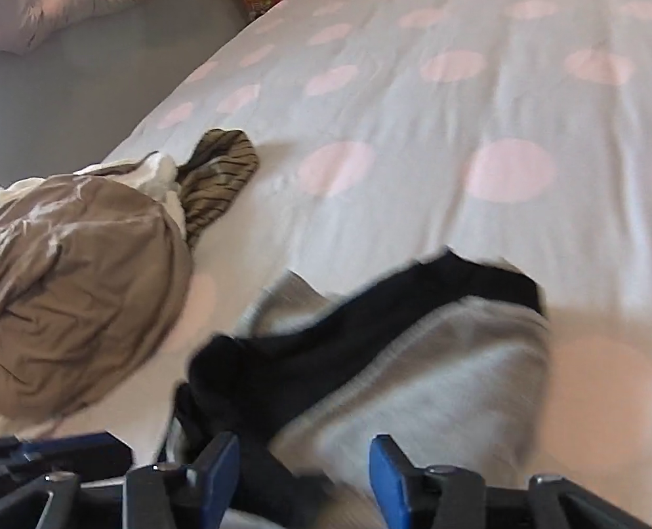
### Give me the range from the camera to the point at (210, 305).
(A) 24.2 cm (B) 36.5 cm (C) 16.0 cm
B

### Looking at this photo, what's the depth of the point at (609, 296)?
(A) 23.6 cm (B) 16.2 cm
A

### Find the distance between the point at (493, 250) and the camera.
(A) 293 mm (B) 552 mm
A

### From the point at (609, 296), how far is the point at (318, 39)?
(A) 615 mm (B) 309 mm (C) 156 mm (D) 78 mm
A

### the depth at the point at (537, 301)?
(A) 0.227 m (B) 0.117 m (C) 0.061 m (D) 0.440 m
A

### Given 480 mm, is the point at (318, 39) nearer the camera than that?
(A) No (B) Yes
A

